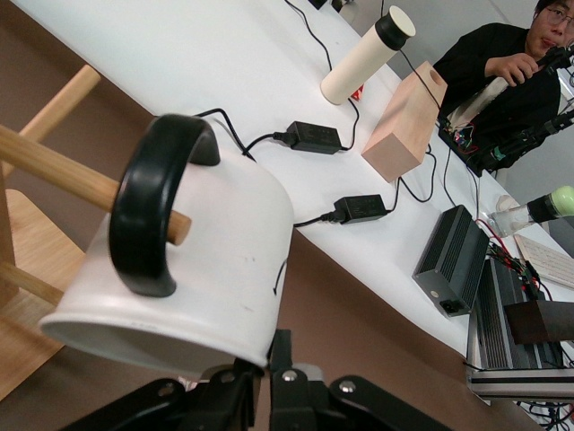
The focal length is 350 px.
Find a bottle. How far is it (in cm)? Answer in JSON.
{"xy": [386, 38], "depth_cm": 65.1}
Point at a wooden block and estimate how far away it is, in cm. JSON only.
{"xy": [395, 148], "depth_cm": 73.2}
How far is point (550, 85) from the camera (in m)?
1.37
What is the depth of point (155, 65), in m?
0.55
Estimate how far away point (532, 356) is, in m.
0.76
